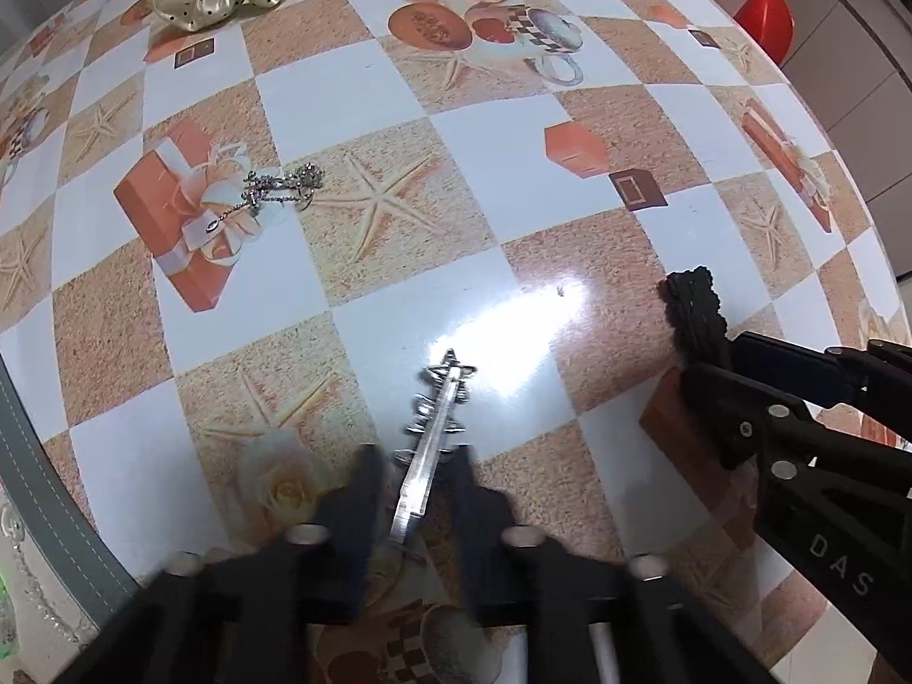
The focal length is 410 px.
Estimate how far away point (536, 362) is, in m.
0.136
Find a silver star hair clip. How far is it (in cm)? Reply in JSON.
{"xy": [432, 425], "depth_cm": 12.9}
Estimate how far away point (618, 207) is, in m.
0.149
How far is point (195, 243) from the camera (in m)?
0.141
